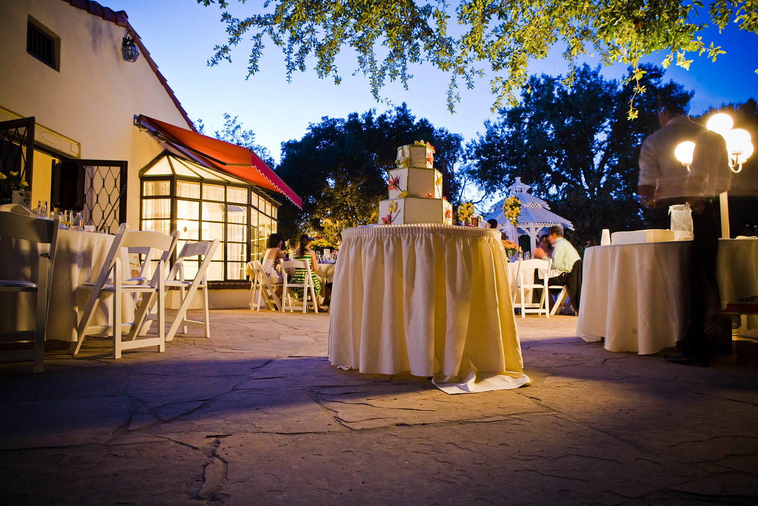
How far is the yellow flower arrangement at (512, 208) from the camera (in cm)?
634.8
